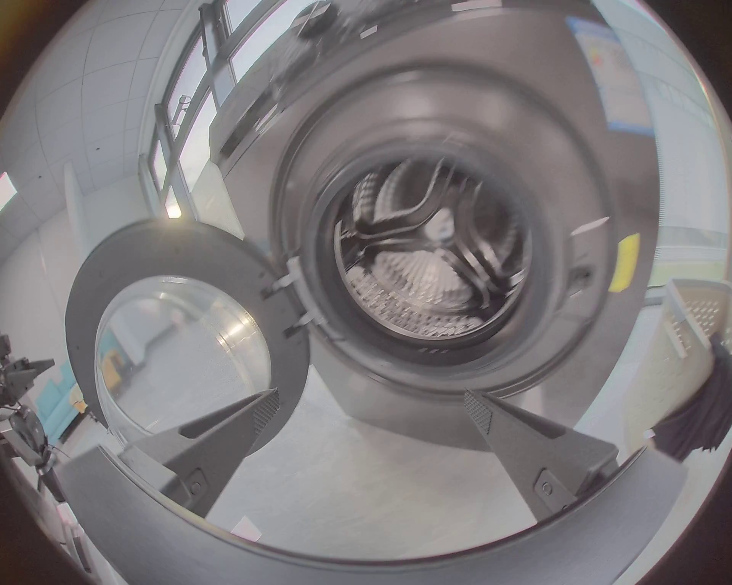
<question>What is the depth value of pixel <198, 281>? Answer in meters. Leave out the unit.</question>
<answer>0.224</answer>
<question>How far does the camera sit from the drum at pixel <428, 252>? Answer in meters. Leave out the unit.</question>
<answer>0.496</answer>
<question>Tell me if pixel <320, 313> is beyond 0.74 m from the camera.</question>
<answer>No</answer>
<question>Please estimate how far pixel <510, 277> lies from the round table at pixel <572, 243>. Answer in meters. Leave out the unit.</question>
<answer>Not visible</answer>
